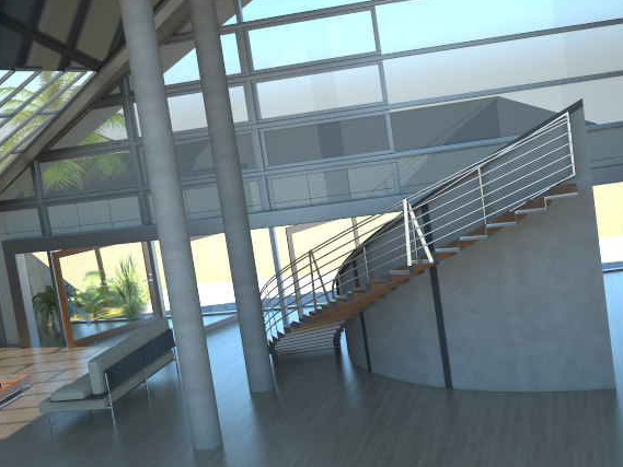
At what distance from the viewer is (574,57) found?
1694 cm

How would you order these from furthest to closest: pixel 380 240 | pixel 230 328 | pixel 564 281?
pixel 230 328 → pixel 380 240 → pixel 564 281

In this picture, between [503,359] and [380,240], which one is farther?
[380,240]

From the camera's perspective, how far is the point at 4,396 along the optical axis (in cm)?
1595

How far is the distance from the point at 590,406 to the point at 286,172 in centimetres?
800

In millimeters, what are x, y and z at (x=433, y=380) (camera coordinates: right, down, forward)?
(1668, 2011, 13340)

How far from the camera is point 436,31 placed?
56.1 feet

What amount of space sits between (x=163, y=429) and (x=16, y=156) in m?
7.69

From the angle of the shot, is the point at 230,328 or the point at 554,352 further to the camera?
the point at 230,328

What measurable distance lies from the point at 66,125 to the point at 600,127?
10.1 meters

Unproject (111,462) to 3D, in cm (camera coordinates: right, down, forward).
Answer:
(-251, 287, 1225)

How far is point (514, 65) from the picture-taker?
1703 cm

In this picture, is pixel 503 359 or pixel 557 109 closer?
pixel 503 359

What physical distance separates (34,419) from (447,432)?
665 centimetres

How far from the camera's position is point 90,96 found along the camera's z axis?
58.9 ft

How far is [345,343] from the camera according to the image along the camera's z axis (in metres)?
16.5

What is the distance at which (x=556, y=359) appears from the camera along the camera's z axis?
12287 mm

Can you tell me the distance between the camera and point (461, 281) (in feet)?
41.7

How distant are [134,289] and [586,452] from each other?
1240 centimetres

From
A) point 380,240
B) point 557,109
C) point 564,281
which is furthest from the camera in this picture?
point 557,109

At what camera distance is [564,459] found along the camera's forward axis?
10.1 m

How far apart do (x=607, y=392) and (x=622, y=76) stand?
277 inches

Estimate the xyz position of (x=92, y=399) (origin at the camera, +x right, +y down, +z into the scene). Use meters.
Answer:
(-3.14, 2.39, 14.02)
